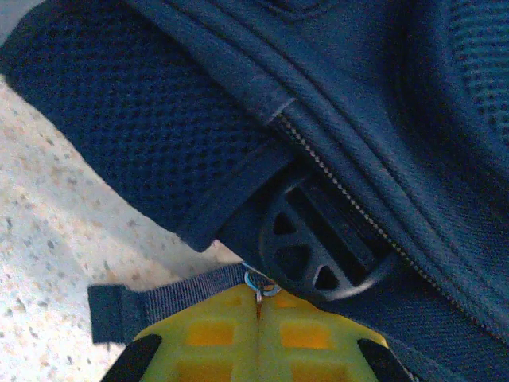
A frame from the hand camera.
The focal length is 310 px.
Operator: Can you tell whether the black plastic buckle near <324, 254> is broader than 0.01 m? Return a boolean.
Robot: true
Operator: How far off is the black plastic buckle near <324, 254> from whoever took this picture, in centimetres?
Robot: approximately 6.7 cm
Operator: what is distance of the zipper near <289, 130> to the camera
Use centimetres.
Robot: approximately 6.2 cm
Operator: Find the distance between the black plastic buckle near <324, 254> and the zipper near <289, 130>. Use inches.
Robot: approximately 1.1 in
